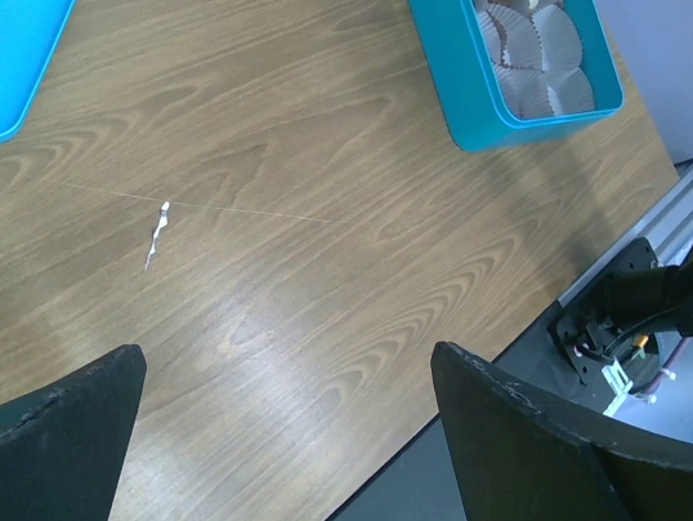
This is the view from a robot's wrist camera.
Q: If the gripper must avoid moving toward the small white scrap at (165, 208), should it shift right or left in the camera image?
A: right
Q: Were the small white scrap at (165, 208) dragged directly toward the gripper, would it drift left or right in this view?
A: right
